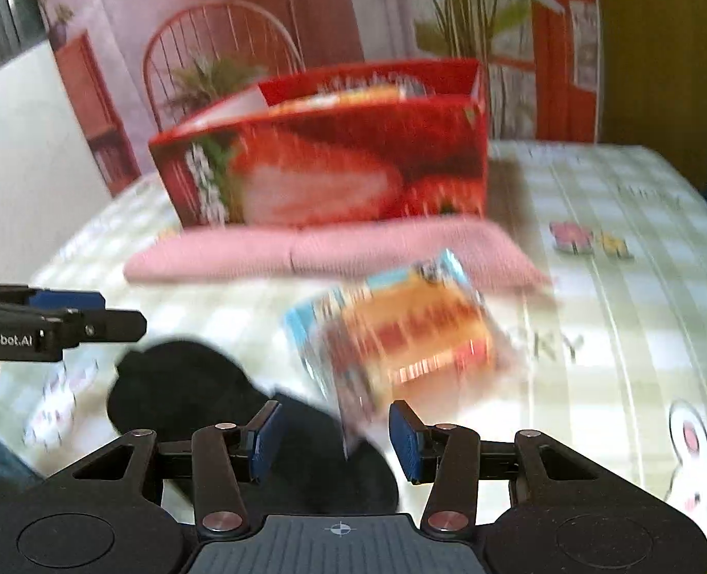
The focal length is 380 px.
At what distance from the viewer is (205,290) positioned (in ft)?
1.089

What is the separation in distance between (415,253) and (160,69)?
781mm

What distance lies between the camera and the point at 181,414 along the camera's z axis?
0.204m

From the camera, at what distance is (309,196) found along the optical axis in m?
0.312

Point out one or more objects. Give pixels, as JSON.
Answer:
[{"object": "snack packet", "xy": [395, 340]}]

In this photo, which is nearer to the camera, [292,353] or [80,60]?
[292,353]

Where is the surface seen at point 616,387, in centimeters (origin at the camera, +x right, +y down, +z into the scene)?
(15.9, 5.7, 18.4)

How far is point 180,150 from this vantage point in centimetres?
31.7

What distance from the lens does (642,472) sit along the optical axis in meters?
0.140

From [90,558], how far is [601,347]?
0.266 meters

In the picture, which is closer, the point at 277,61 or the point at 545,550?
the point at 545,550

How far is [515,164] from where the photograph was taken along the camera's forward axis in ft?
1.431

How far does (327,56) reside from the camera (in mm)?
587

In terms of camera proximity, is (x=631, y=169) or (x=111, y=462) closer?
(x=111, y=462)

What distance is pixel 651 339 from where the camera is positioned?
7.94 inches

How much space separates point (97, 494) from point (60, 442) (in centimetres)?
26.1

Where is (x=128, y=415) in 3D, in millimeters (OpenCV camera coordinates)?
(-156, 87, 221)

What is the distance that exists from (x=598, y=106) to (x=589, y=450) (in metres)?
0.566
